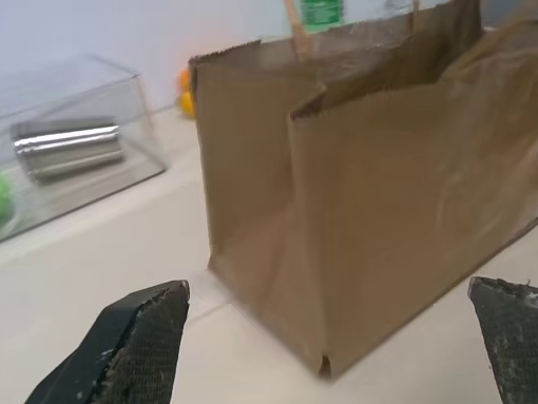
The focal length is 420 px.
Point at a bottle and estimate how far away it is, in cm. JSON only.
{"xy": [323, 15], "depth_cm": 57.4}
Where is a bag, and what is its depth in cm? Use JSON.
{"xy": [372, 168], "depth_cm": 16.6}
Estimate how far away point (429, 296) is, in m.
0.237
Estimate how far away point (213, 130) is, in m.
0.202
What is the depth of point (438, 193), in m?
0.202
